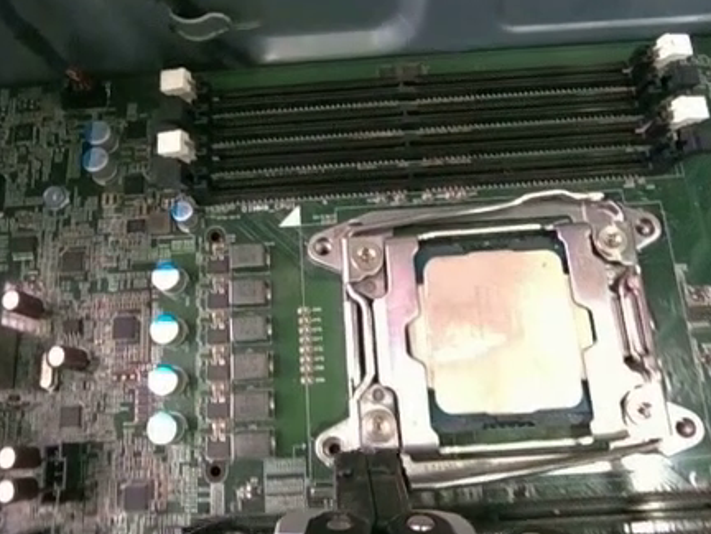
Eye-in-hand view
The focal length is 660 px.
Depth estimate for the cpu at 502,327, please. 17.9 cm
What depth does the camera see point 239,472 at? 17.8 cm
How far away from the viewer does point 357,198 sit? 19.6 cm
How far into the scene is point 489,404, counting from the camera? 17.4 cm
Has point 522,132 got more than 10 cm of space between it and the camera? True or false? true
what depth is point 371,356 at 17.9 cm
